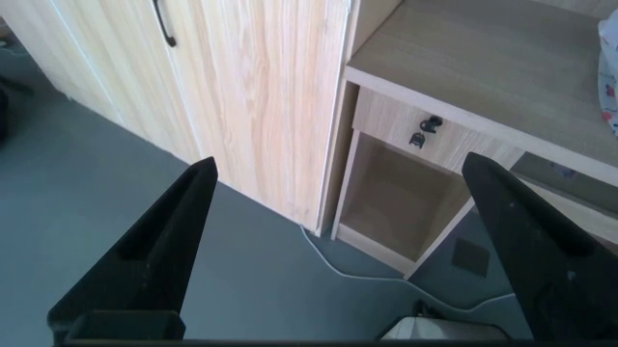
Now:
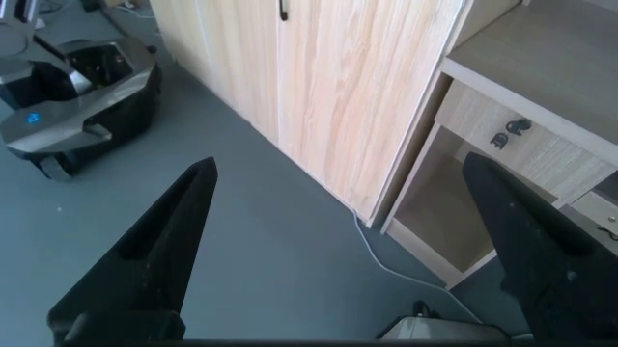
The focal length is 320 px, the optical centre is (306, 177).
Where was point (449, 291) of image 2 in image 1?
[408, 281]
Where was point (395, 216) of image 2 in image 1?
[341, 222]
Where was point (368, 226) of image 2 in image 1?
[317, 235]
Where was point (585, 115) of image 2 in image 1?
[488, 104]
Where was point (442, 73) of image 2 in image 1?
[348, 82]
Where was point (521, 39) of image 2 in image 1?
[418, 31]
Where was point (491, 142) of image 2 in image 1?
[410, 142]
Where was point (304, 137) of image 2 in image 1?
[230, 161]
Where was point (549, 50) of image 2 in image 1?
[446, 39]
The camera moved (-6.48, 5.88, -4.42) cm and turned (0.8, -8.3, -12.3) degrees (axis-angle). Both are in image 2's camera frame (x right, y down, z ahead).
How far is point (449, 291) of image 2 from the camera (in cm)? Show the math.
In image 1: (408, 281)
Lens distortion: small
Without the rotation = (408, 281) rotated by (-0.8, 8.3, 12.3) degrees = (435, 317)
Disparity in y = 317 - 291 = 26 px
Pixels from centre = 317 - 177 = 140 px
Depth = (focal length · move down - pixels from centre · move ahead) / disparity = (320 · 5.88 - 140 · (-4.42)) / 26 = (1881.6 - (-618.8)) / 26 = 2500.4 / 26 = 96.2 cm
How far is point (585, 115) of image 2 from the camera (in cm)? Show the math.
In image 1: (488, 104)
Lens distortion: small
Without the rotation = (488, 104) rotated by (-0.8, 8.3, 12.3) degrees = (567, 151)
Disparity in y = 151 - 115 = 36 px
Pixels from centre = 151 - 177 = -26 px
Depth = (focal length · move down - pixels from centre · move ahead) / disparity = (320 · 5.88 - (-26) · (-4.42)) / 36 = (1881.6 - 114.92) / 36 = 1766.68 / 36 = 49.1 cm
